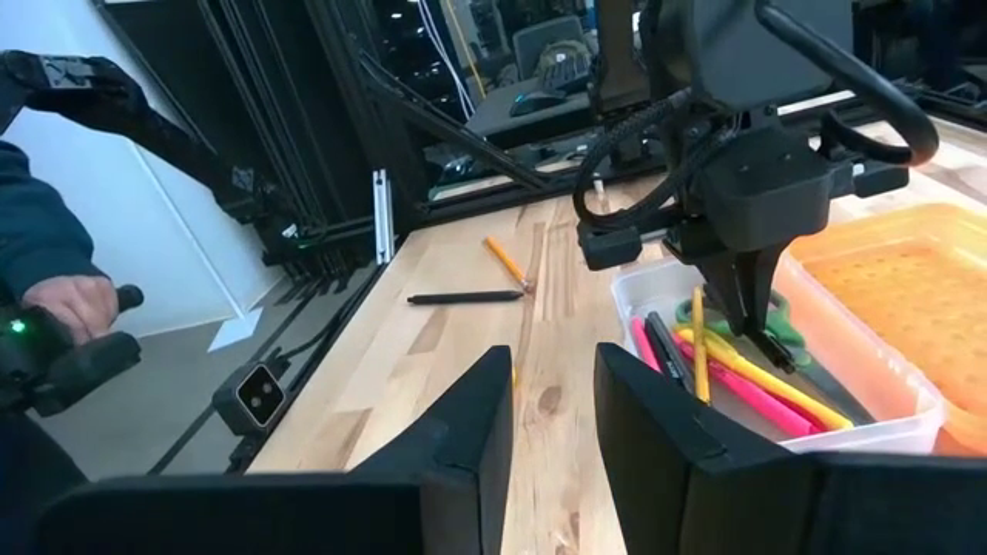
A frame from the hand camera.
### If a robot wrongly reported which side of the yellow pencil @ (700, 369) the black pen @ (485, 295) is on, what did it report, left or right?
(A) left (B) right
B

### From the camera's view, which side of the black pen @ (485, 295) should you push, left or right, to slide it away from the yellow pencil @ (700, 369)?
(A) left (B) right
B

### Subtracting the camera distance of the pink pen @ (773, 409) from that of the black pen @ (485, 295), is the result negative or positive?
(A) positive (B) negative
A

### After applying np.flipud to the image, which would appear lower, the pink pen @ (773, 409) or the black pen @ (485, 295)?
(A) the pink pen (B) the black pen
B

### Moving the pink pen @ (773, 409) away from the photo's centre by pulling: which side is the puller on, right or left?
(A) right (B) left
A

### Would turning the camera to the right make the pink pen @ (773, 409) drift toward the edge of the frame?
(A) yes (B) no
B

